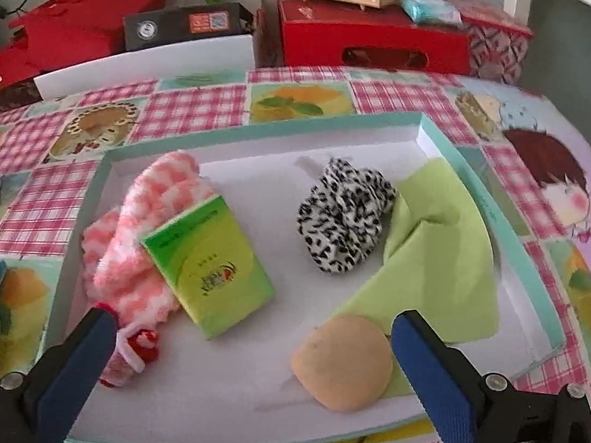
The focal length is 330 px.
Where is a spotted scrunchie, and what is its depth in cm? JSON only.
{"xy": [344, 227], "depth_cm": 19.3}
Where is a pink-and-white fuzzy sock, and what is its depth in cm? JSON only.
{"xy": [132, 260], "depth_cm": 17.4}
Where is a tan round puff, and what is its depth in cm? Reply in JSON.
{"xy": [341, 365], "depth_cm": 14.2}
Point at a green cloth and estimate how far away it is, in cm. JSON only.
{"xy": [438, 260], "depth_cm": 18.1}
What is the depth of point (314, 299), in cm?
19.0
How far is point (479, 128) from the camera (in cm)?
29.4
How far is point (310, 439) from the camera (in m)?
0.14
